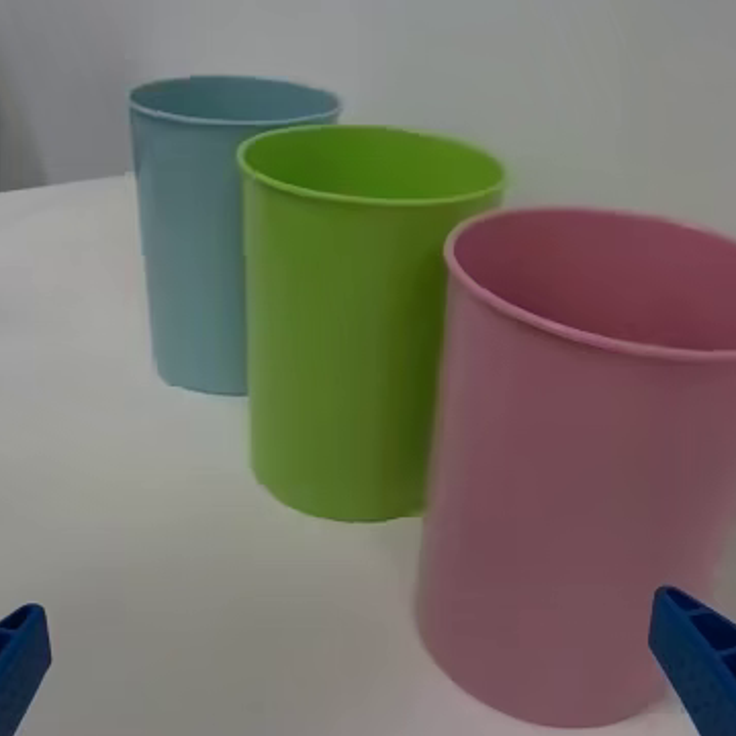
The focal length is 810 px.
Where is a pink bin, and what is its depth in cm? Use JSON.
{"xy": [593, 416], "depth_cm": 30.8}
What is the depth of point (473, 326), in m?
0.335
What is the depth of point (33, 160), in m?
1.618
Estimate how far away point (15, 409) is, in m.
0.620
